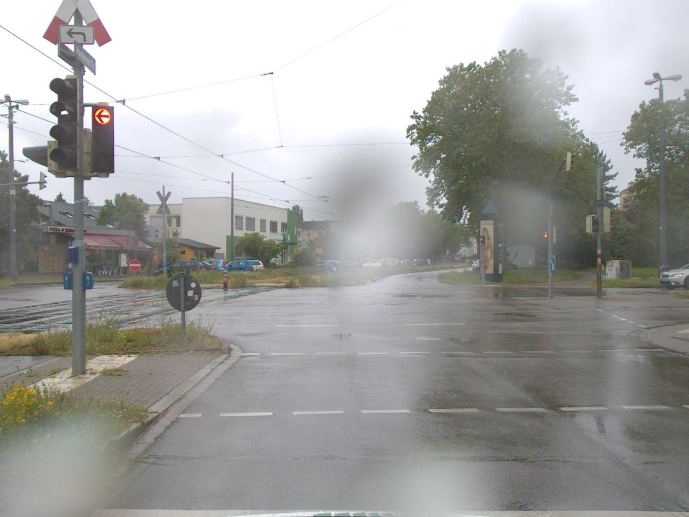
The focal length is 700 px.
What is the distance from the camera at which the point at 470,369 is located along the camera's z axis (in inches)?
374

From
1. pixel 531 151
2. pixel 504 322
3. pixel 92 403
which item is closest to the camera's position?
pixel 92 403

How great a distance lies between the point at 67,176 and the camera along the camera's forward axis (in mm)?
8705

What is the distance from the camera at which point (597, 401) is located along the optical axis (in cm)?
753

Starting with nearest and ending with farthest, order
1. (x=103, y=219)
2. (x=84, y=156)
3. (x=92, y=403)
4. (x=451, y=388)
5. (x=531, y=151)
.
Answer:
(x=92, y=403)
(x=451, y=388)
(x=84, y=156)
(x=531, y=151)
(x=103, y=219)

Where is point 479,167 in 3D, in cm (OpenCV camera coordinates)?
(1034, -666, 5346)

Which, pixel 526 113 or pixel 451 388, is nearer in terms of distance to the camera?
pixel 451 388

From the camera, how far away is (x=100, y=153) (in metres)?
8.61

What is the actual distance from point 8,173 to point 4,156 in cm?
163

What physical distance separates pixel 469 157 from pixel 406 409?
144 feet

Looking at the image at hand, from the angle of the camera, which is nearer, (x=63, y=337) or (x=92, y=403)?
(x=92, y=403)

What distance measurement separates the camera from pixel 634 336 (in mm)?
13921

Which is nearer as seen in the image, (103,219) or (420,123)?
(420,123)

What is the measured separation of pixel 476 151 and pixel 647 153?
1195 centimetres

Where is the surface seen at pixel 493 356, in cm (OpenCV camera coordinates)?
(230, 145, 1082)

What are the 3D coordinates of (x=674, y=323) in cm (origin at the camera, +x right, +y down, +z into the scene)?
(757, 143, 1610)

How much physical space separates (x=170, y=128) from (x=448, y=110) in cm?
4240

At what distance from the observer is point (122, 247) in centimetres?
6217

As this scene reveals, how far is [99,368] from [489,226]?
39.7 m

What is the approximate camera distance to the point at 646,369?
9588 millimetres

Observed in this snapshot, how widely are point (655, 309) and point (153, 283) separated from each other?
76.3 ft

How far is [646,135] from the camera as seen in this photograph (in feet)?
134

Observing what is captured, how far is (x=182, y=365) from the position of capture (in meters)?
9.39
